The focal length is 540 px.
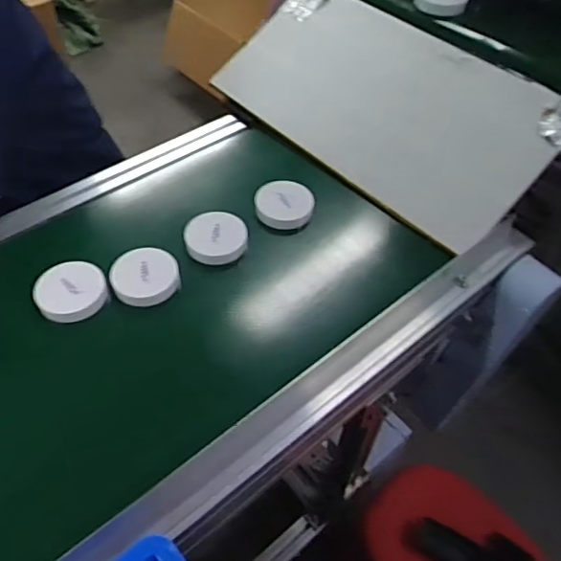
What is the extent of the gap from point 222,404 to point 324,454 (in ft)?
1.169

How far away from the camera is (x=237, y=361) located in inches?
28.33

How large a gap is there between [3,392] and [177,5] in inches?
78.31

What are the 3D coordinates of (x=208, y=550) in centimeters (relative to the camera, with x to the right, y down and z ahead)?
(-8.3, 30.9, 62.0)

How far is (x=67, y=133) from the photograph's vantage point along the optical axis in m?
0.859

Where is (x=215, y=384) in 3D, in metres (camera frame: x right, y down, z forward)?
(-0.086, 0.139, 0.724)

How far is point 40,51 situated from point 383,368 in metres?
0.619

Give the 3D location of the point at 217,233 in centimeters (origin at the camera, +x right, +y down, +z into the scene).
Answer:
(-8.1, -6.1, 69.9)

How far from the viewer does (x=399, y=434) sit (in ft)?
3.409

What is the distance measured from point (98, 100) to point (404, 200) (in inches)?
75.88

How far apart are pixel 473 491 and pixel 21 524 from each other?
0.800 meters

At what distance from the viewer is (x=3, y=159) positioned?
0.725m

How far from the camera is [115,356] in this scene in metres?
0.709

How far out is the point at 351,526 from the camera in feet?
3.069

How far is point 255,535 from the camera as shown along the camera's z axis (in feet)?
4.194

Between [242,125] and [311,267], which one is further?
[242,125]

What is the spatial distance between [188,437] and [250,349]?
14.3 centimetres

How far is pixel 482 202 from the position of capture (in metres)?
0.730

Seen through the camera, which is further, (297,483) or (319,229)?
(297,483)

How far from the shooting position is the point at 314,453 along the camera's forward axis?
1006 mm

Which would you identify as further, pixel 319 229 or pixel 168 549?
pixel 319 229

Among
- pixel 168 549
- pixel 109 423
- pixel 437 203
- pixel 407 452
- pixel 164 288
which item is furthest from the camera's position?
pixel 407 452

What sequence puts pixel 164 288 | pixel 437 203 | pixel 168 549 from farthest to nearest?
pixel 437 203, pixel 164 288, pixel 168 549
